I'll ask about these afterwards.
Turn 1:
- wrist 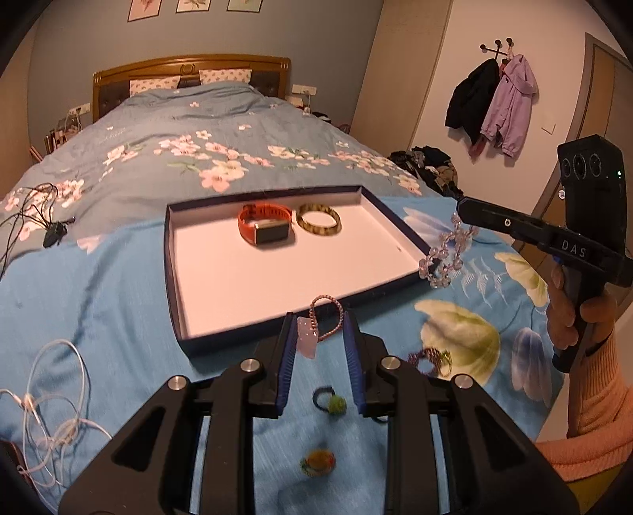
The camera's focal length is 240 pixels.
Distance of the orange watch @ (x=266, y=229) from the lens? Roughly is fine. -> ~266mm
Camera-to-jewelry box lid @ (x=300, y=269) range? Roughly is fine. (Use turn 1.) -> ~262mm
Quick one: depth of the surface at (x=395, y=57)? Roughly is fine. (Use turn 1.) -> ~1661mm
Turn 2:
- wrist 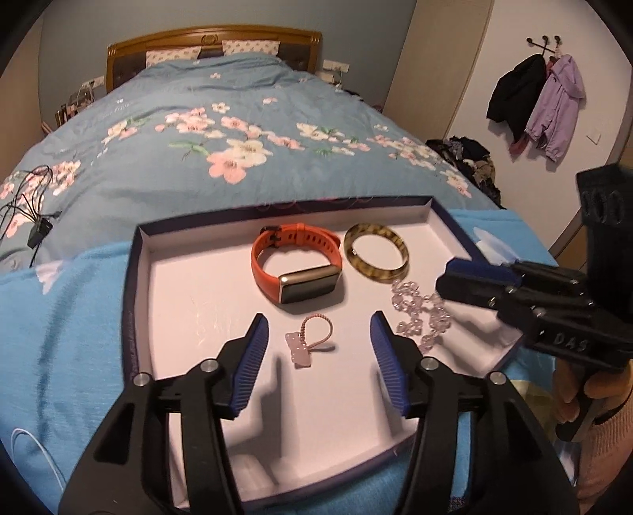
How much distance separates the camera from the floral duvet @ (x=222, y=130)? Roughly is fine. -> ~454mm
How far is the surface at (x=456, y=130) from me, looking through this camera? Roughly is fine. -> ~1497mm
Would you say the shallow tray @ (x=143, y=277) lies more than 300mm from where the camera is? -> no
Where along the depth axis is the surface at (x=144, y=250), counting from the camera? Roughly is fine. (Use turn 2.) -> ~150mm
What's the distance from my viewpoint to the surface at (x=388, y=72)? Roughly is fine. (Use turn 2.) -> ~1882mm
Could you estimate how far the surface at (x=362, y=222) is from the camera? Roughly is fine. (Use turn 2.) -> ~232mm
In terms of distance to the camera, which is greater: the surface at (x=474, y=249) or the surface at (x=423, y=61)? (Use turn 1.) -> the surface at (x=423, y=61)
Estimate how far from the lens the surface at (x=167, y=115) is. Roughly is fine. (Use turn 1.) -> ~886mm
